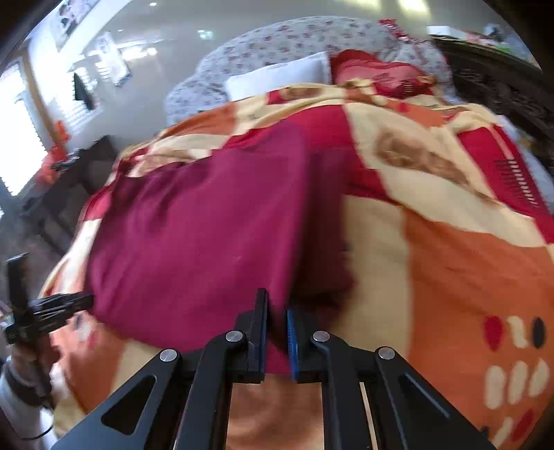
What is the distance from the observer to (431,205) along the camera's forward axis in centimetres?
15.6

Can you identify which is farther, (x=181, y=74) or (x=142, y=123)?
(x=142, y=123)

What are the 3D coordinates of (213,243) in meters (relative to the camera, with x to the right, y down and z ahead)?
(-0.050, 0.004, 0.174)

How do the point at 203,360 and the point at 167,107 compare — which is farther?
the point at 167,107

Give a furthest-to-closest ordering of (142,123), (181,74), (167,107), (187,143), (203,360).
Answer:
(142,123)
(181,74)
(167,107)
(187,143)
(203,360)

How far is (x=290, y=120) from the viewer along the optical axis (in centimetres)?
34.5

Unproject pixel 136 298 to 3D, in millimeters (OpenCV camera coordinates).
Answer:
(-149, 66, 192)

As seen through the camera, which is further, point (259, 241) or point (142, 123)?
point (142, 123)

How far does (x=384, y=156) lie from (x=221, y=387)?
0.988 feet

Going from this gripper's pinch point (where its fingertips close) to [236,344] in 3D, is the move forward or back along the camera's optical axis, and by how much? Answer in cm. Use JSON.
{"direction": "back", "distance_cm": 5.9}

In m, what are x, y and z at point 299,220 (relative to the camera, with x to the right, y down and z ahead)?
(0.017, -0.012, 0.138)

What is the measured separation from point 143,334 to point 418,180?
12.55 inches

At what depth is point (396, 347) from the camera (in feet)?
0.372

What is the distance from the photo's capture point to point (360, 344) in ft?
0.397

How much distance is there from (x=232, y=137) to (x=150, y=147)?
0.268 m

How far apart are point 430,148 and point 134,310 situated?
474 mm

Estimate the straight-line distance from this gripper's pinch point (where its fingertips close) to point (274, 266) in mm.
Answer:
20

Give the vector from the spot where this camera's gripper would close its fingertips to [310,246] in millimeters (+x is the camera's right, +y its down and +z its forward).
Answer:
(23, -31, 7)

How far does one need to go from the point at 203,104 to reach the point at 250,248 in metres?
0.909

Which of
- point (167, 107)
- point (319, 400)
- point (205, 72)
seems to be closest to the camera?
point (319, 400)

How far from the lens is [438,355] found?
0.099 metres

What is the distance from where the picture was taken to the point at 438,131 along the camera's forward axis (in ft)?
0.864

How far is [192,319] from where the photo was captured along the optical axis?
0.522 ft

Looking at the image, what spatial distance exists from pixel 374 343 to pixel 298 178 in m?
0.132

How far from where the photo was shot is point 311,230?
0.459ft

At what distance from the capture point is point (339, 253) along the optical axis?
0.448ft

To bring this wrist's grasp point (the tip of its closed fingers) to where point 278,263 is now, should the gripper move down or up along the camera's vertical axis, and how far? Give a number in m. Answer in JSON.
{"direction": "up", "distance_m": 0.021}
